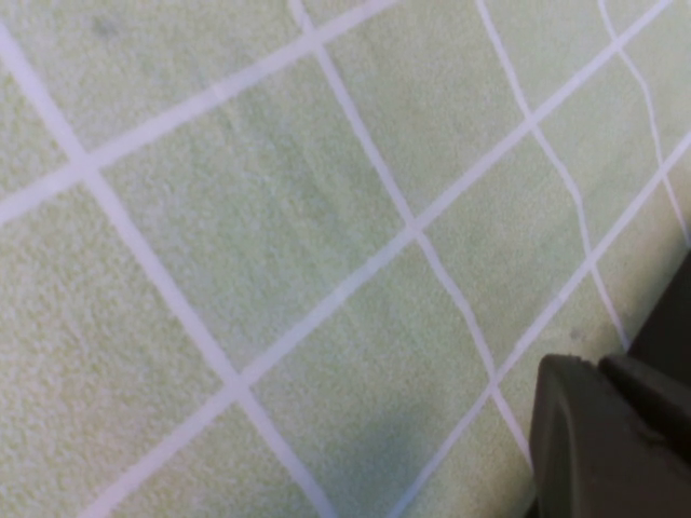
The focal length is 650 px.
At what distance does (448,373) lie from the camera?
12.9 cm

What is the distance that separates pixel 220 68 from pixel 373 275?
4.4 cm

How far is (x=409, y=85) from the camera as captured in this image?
129mm

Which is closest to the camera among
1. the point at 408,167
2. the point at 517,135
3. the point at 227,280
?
the point at 227,280

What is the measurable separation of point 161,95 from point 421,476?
0.081 meters

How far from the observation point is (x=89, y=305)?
0.090 m

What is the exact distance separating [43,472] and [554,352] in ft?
0.362

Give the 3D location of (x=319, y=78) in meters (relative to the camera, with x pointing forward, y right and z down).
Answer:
(0.115, -0.004, -0.034)

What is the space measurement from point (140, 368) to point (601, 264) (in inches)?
4.71

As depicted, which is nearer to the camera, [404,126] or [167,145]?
[167,145]

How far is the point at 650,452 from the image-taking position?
0.265 feet

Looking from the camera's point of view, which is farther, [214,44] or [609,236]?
[609,236]

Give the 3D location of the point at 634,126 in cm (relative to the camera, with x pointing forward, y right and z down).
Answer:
(17.8, 7.9, -3.8)

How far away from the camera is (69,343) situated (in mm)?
88

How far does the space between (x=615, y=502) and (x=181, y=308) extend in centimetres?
6.3

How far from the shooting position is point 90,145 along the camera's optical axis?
91 mm

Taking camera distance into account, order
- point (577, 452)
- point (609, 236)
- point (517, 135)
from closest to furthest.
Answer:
point (577, 452) < point (517, 135) < point (609, 236)

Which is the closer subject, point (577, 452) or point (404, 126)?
point (577, 452)

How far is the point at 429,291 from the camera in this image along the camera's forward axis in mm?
127

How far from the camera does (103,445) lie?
0.090 meters

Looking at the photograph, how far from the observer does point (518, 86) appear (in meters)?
0.149

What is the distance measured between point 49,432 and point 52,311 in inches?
0.62

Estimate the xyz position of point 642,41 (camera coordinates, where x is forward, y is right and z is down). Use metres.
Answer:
(0.185, 0.085, -0.064)
